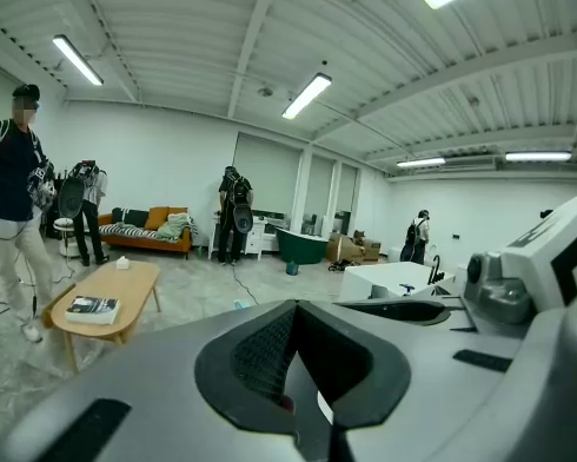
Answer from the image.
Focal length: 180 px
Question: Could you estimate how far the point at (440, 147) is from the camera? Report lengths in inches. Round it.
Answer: Estimated at 98 inches.

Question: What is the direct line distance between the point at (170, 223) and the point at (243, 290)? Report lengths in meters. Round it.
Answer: My estimate is 1.75 meters.

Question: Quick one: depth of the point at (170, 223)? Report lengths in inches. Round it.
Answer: I'd say 106 inches.

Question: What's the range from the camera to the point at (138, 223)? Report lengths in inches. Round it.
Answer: 108 inches.

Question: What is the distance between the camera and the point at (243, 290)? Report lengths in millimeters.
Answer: It's about 2133 millimeters away.

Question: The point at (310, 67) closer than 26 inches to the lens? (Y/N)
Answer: N

